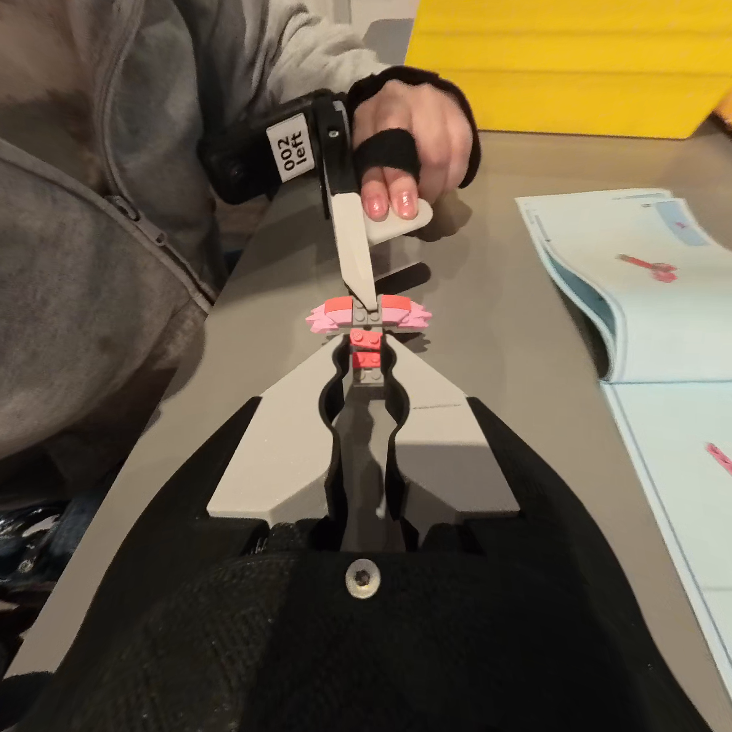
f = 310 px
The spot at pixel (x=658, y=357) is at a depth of 6.7 in.
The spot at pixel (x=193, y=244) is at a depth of 9.1 in.
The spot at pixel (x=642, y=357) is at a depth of 6.7 in.
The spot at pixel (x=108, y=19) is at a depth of 6.2 in.
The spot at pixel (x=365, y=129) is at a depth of 7.6 in.
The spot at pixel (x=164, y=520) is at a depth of 2.5 in.
